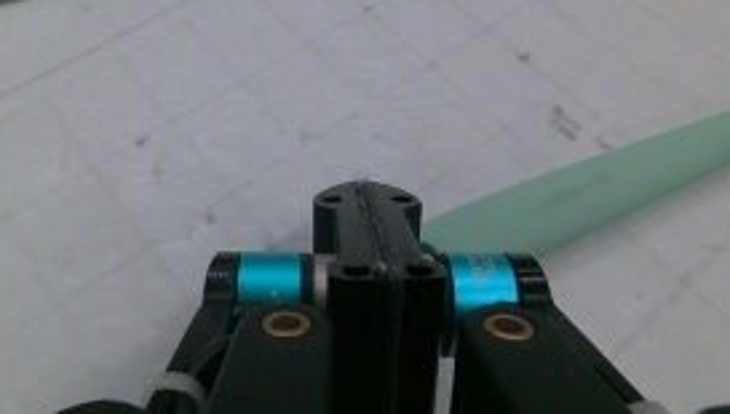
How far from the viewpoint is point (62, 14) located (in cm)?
14.0

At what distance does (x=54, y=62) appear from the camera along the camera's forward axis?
0.435ft

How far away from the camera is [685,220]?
128 mm

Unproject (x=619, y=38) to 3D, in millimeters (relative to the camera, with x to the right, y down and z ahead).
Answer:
(63, -43, 153)

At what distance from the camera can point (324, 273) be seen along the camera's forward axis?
0.080 meters

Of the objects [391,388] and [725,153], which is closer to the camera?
[391,388]

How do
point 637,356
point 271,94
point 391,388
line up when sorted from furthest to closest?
point 271,94 > point 637,356 > point 391,388

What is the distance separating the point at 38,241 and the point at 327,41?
8.1 cm

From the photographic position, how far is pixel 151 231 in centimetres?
11.4

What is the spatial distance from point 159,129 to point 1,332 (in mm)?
52

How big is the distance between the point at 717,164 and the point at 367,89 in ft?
0.258

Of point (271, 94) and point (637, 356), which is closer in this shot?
point (637, 356)

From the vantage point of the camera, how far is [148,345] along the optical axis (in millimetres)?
103

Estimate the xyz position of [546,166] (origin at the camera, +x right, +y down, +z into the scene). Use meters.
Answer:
(0.039, -0.009, 0.131)

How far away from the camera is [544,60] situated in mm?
147

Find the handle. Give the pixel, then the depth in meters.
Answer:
(608, 174), 0.130 meters

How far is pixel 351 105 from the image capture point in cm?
13.5
